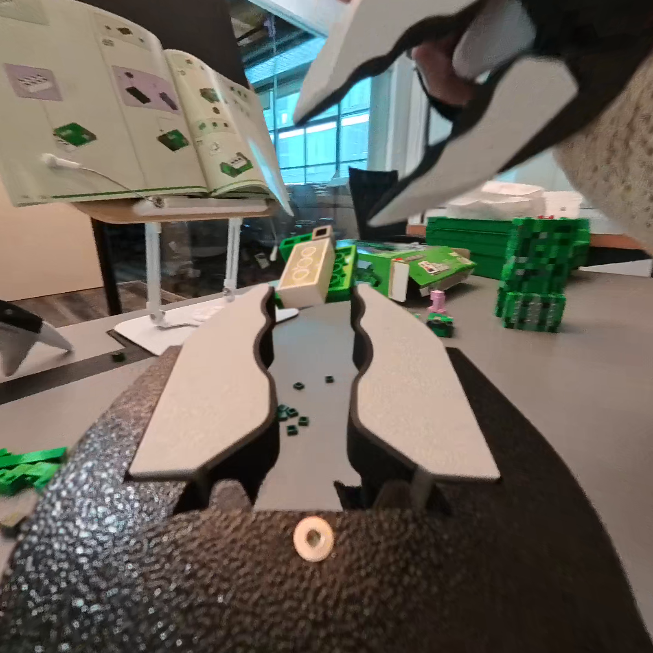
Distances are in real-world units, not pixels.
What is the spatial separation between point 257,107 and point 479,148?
0.51 m

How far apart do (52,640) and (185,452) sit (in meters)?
0.03

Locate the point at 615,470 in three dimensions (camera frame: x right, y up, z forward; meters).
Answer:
(0.186, -0.092, 0.227)

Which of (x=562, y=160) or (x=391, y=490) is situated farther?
(x=562, y=160)

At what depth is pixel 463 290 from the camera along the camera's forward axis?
2.204ft

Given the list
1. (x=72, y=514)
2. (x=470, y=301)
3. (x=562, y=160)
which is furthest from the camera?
(x=470, y=301)

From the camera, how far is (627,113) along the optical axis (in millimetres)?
176

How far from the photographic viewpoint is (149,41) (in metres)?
0.33

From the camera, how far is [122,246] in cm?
363.1

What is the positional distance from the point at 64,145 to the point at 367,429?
1.179 feet

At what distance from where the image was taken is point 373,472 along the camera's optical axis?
0.246 ft

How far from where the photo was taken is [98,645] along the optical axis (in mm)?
40

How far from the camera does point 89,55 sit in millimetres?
282

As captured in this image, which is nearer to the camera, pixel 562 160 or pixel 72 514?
pixel 72 514

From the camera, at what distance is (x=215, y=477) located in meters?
0.06

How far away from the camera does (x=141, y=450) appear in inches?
2.56

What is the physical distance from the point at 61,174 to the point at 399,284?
45.5 cm

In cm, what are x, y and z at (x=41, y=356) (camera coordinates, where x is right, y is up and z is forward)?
(-32.4, -3.4, 35.8)

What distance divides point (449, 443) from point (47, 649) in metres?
0.07

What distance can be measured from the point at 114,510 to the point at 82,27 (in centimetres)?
42.4

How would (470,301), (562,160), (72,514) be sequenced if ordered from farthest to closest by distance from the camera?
(470,301) > (562,160) > (72,514)

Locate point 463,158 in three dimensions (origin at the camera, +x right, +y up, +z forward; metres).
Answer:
(0.056, 0.070, 0.135)
